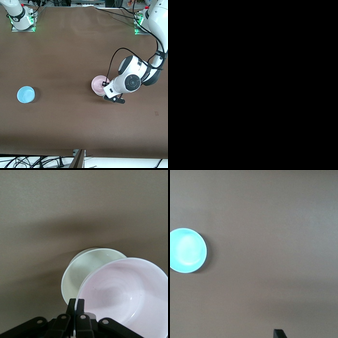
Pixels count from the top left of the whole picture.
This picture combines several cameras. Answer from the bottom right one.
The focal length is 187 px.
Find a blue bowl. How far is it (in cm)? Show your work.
Location: (184, 250)
Edges: (184, 227), (184, 272)
Span in the image = 272 − 227 = 45 px
True span ≈ 12.2 cm
Depth = focal length × true span / span in the image = 187 × 12.2 / 45 = 50.7 cm
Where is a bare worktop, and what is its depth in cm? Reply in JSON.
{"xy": [294, 245], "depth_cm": 54.0}
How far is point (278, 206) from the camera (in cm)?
52.5
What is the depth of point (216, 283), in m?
0.56
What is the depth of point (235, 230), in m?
0.53
